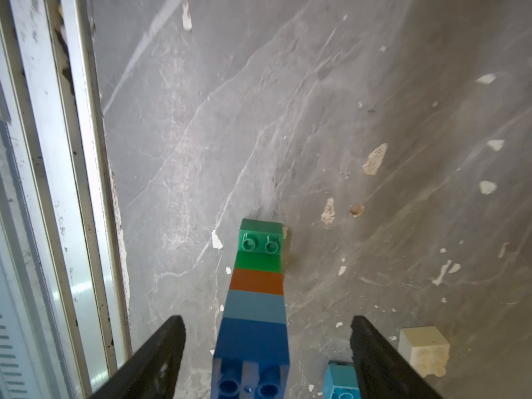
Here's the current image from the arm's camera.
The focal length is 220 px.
Query: From the tips of the fingers, how far forward along the approach axis is the metal rail @ <74, 173>?
Result: In the pointing direction, the distance still to close between the jaws and the metal rail @ <74, 173> is 3.6 in.
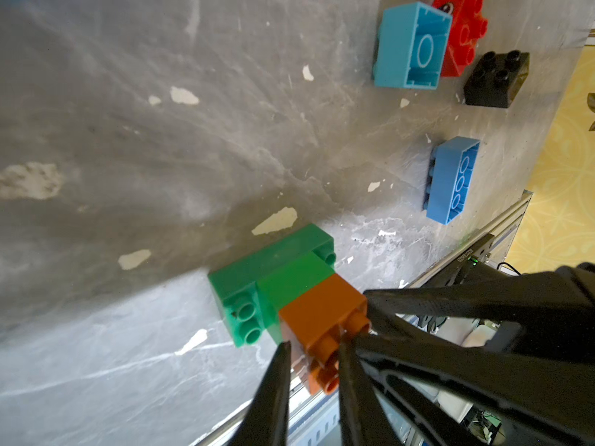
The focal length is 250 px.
Query: From the tips of the fingers, how far forward along the approach axis is the long green brick @ <244, 278>?
Result: In the pointing direction, the distance still to close between the jaws and the long green brick @ <244, 278> is 1.1 in.
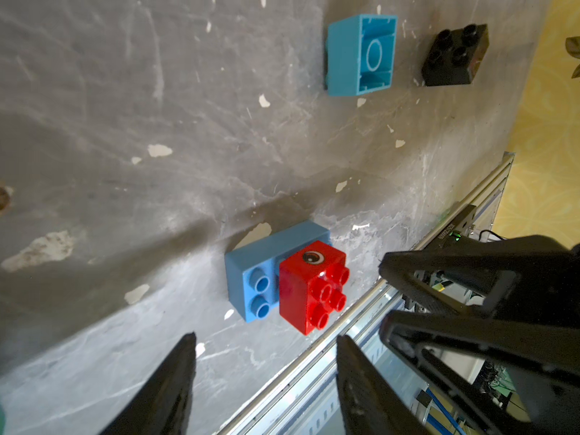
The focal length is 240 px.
Query: From the tips of the fingers, how far forward along the approach axis is the long blue brick @ <252, 270>?
Result: In the pointing direction, the distance still to close between the jaws and the long blue brick @ <252, 270> is 1.3 in.
